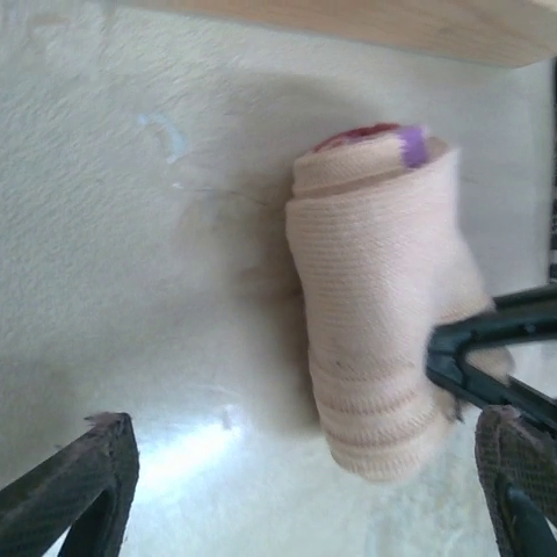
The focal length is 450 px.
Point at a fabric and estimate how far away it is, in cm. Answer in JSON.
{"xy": [384, 260], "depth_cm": 11.5}
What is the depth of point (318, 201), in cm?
11.4
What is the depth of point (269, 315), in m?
0.143
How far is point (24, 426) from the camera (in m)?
0.098
